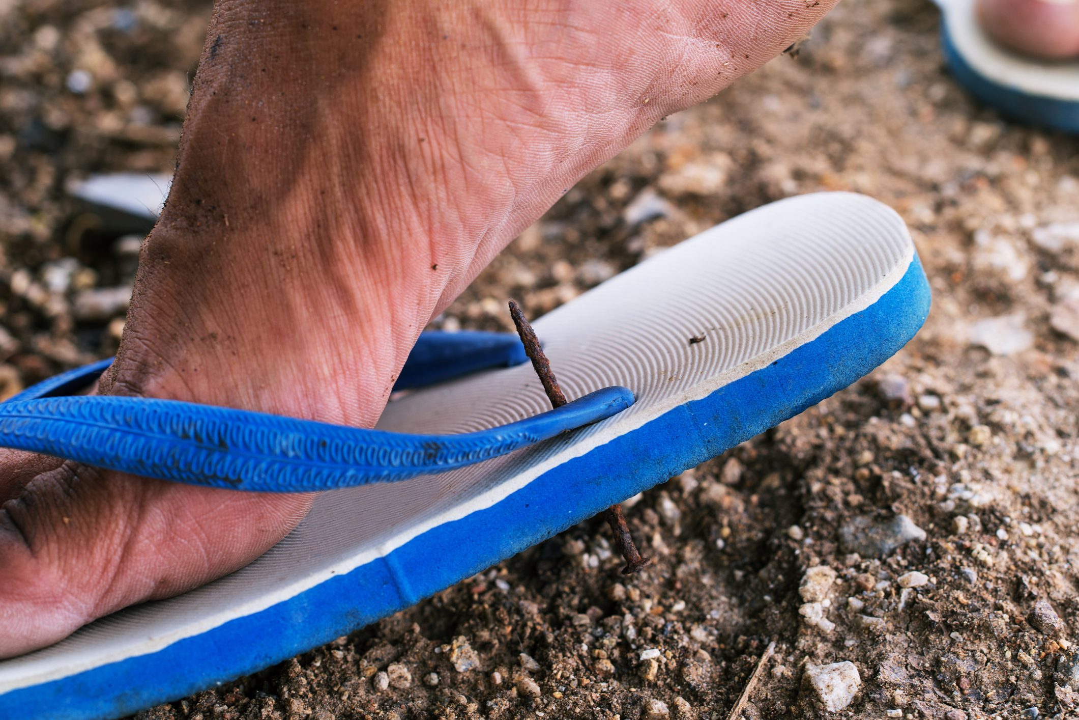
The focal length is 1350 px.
- How far back from the lens is the rusty nail @ x=559, y=402, in cm?
= 30.7
- Could you estimate how far pixel x=558, y=611 is from the camera, in cm?
= 31.8
- Camera-to-pebble @ x=878, y=534 range, in cm?
= 32.1
- Is distance camera to pixel x=623, y=240 smaller than 20 centimeters? (Y/N)
= N
- How much distance separates the camera from pixel x=17, y=242, in cm?
= 44.8
- is pixel x=313, y=530 closer than 60 centimeters to the camera
(Y/N)
= Y
- What's the spatial distance between the pebble @ x=878, y=534 and the rusty nail @ x=559, y=402, in cm?
= 8.4
